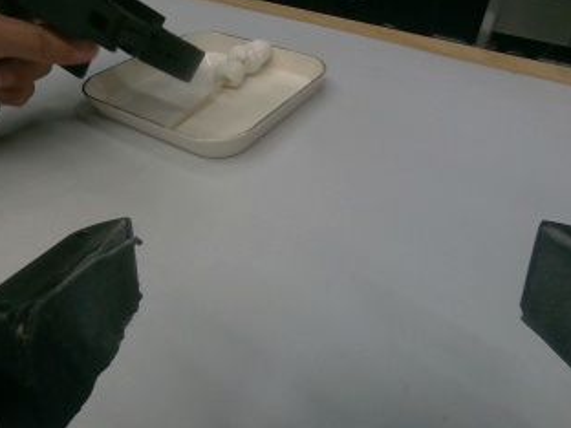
Query: Distance of the spot at (204, 207) from the lens?
(a) 0.227 meters (b) 0.398 meters
Result: a
Query: As seen in the photo, which lies farther from the camera: the spot at (160, 321) or the spot at (441, 213)?
(a) the spot at (441, 213) (b) the spot at (160, 321)
Result: a
Query: Compared with the spot at (97, 330), is the spot at (129, 149) farther from the camera?
(a) No (b) Yes
Result: b
Query: I want to know how far the spot at (86, 352) is from the camera.
(a) 0.068 meters (b) 0.125 meters (c) 0.037 meters
Result: a
Query: What's the 3D distance the spot at (319, 19) to the spot at (204, 207)?
(a) 0.392 meters (b) 0.206 meters
Result: a
Query: What's the depth to the spot at (319, 19)?
(a) 0.842 meters (b) 0.515 meters (c) 1.376 meters (d) 0.315 meters
Result: b
Query: How far is it from the spot at (441, 213) over to the spot at (160, 321)?
(a) 0.159 meters (b) 0.579 meters (c) 0.304 meters (d) 0.084 meters
Result: a
Query: From the spot at (129, 149), how far is the spot at (86, 352)?
(a) 0.225 meters (b) 0.071 meters (c) 0.040 meters (d) 0.126 meters
Result: a
